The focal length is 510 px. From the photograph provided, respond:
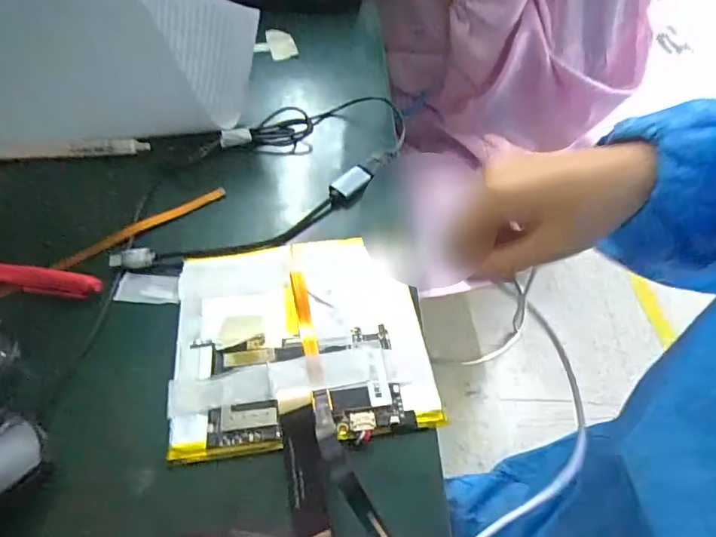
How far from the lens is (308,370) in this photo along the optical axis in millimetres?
252

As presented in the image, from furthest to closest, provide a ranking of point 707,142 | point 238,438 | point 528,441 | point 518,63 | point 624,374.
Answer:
point 624,374, point 528,441, point 518,63, point 707,142, point 238,438

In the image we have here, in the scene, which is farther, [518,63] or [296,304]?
[518,63]

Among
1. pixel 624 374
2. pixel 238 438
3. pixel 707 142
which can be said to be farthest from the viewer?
pixel 624 374

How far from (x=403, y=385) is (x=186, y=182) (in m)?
0.248

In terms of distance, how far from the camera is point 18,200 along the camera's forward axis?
375 millimetres

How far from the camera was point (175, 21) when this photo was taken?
1.163ft

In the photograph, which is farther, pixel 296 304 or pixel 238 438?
pixel 296 304

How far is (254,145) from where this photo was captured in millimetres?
382

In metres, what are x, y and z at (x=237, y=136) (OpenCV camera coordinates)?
(-0.089, -0.097, 0.375)

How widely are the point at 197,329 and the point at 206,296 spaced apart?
0.022 m

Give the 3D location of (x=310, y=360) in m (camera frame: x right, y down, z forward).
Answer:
(-0.024, 0.046, 0.255)

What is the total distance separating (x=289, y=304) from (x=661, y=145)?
0.211 meters

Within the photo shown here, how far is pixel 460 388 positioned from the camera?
3.527ft

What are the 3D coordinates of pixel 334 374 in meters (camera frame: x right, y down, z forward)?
(-0.012, 0.053, 0.252)

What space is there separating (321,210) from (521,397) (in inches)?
34.51

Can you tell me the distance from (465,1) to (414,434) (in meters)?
0.420

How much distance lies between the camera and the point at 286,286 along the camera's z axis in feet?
0.940

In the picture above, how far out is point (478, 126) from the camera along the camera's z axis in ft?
1.699

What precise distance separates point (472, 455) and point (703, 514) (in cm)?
81.7

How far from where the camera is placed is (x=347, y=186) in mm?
342

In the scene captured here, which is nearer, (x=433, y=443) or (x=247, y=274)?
(x=433, y=443)

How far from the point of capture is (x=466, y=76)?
0.522m
